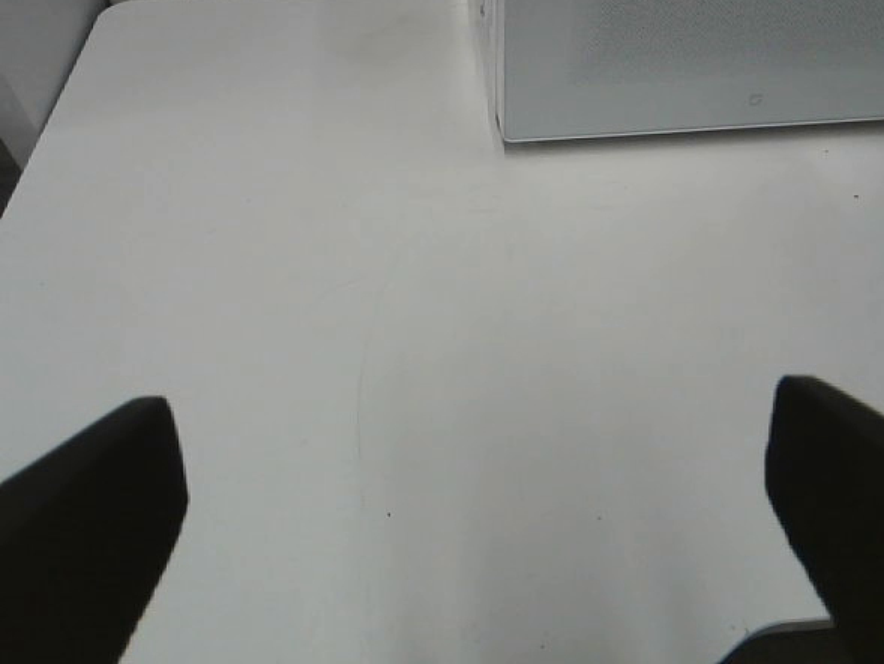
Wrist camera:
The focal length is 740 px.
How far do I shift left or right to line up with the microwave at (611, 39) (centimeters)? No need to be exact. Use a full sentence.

The side offset from the fingertips to the microwave at (611, 39) works out to 9 centimeters right.

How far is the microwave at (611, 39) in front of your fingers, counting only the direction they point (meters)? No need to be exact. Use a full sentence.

The forward offset of the microwave at (611, 39) from the gripper's fingertips along the gripper's axis is 0.38 meters.

